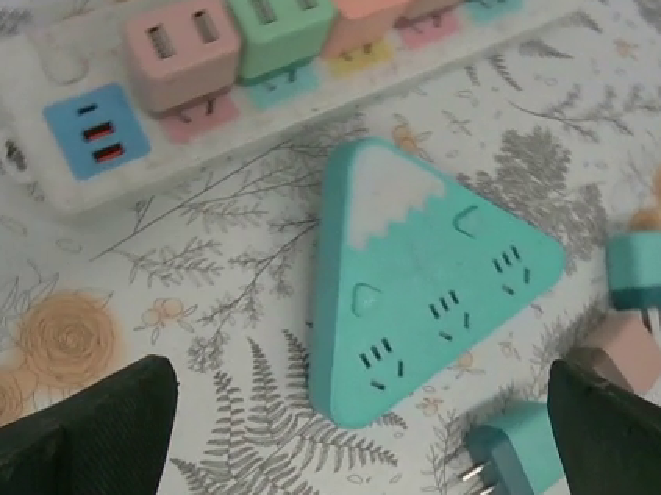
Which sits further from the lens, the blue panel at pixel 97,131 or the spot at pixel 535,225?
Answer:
the spot at pixel 535,225
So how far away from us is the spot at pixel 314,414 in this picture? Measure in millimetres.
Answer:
307 millimetres
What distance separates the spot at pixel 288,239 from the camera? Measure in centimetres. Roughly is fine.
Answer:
32 centimetres
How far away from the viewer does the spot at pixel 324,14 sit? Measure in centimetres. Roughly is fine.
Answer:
25 centimetres
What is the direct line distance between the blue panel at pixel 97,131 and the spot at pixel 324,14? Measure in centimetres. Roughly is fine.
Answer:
11 centimetres
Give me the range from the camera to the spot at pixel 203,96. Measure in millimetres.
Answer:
274 millimetres
